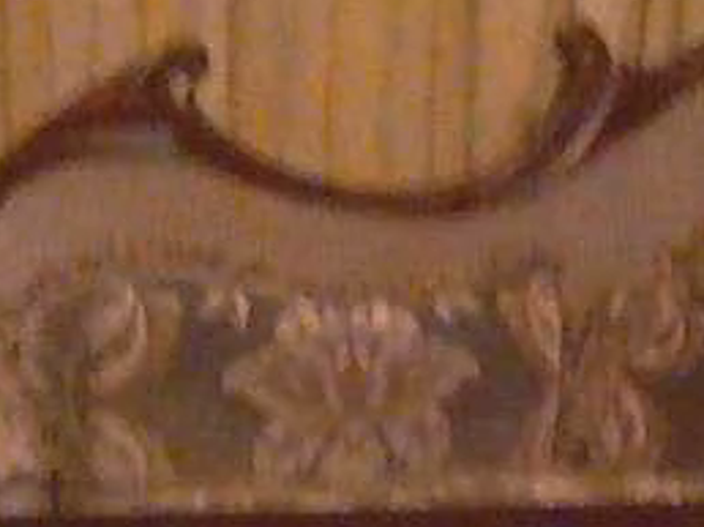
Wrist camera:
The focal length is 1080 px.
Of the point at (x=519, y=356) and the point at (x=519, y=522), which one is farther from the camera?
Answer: It's the point at (x=519, y=356).
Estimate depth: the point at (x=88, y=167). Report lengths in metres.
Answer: I'd estimate 1.54 m.
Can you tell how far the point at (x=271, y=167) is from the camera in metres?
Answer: 1.59 m.
